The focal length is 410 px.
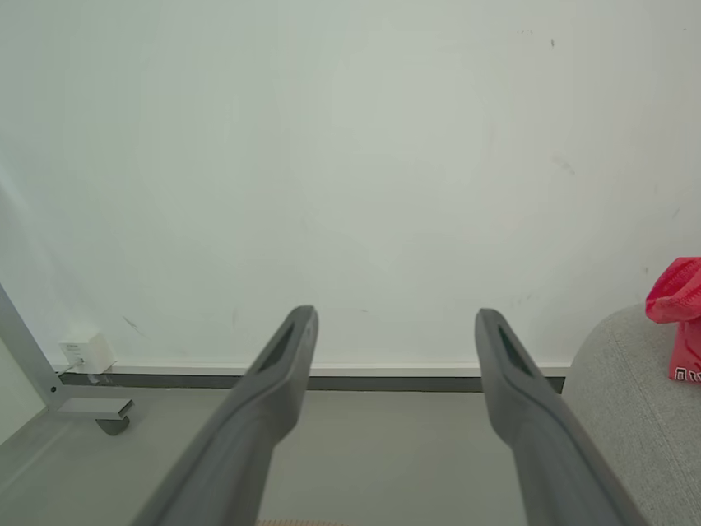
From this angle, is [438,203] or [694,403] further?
[438,203]

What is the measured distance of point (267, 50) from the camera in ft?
2.051

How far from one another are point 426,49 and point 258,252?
44.3 cm

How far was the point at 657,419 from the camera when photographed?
0.266 metres

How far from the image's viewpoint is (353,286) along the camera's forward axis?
2.459 ft

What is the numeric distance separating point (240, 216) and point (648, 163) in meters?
0.660

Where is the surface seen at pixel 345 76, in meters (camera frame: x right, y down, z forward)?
(-0.006, -0.270, 0.606)

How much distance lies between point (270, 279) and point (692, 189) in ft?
2.339

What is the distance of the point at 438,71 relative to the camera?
566mm

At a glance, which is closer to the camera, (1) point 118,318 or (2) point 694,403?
(2) point 694,403

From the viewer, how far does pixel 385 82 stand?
23.36 inches

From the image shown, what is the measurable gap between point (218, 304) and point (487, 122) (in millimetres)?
617

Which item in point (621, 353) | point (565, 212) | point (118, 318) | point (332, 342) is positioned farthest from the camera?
point (118, 318)

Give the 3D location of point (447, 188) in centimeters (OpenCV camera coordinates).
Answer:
(15.2, -11.6, 62.6)

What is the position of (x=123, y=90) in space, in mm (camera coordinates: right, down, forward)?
(-371, -282, 721)

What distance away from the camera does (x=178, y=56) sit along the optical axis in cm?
66.8

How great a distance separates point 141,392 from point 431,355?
724 mm

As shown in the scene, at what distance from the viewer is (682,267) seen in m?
0.277

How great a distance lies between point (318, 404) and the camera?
845 millimetres

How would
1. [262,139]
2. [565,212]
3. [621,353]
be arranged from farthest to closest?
[262,139] > [565,212] > [621,353]

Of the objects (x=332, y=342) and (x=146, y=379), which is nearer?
(x=332, y=342)

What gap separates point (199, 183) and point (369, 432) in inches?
21.54

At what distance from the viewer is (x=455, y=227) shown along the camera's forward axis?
0.647 meters
